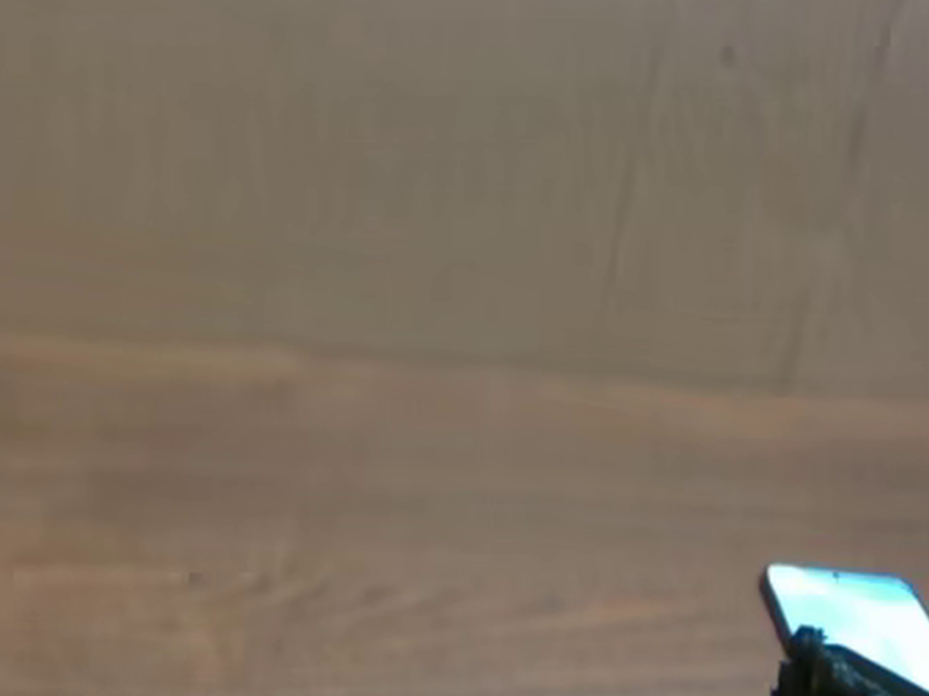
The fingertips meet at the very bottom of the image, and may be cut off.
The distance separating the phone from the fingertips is 431 mm.
